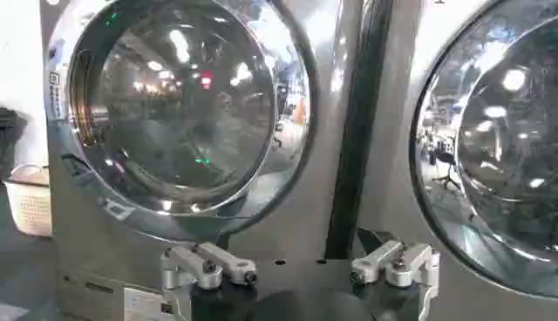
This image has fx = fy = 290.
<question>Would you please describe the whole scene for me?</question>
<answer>Two grey front-loading laundry machines with round, shiny doors stand next to each other, and their glass reflects lights and the room. A pale basket sits on the floor at the left. The silver and black parts of a gripper reach in from the bottom edge.</answer>
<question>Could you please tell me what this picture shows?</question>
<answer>It shows two grey front-loading laundry machines side by side, with a gripper's metal fingers at the bottom of the view.</answer>
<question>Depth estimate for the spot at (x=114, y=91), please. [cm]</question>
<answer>64.9</answer>
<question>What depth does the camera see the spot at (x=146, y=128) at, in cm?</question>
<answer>65.5</answer>
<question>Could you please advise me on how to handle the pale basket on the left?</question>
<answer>Grip it firmly by its rim and lift it upright so that nothing spills.</answer>
